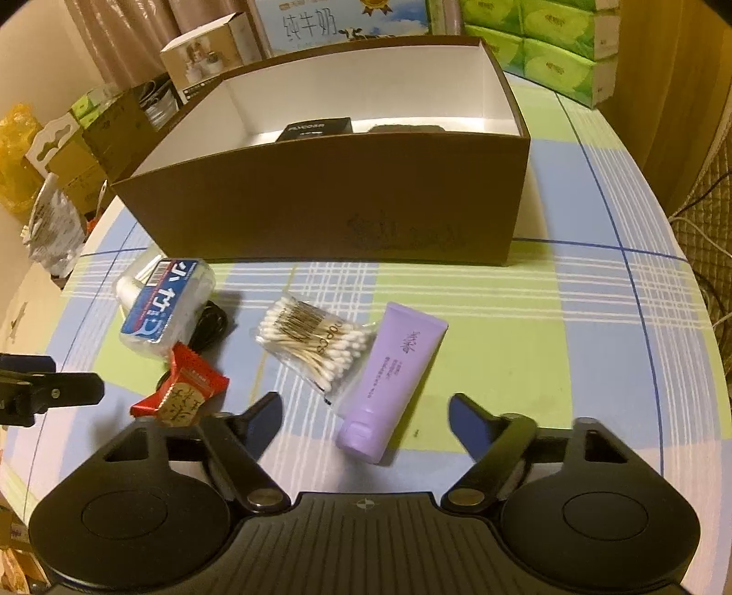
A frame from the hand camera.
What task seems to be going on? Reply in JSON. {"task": "picking up small items from a table, perhaps to put them in the open box"}
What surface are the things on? They are on a table with a plaid covering in blue, green and white.
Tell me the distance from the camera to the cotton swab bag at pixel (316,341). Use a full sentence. Relative to the camera, the cotton swab bag at pixel (316,341) sits at a depth of 8.9 inches.
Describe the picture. A black gripper faces a plaid-covered table holding a purple tube, a pack of cotton swabs, a red packet and a clear container with a blue label, with an open brown box behind them.
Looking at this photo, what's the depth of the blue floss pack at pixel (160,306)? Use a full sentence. The z-distance from the camera to the blue floss pack at pixel (160,306) is 8.8 inches.
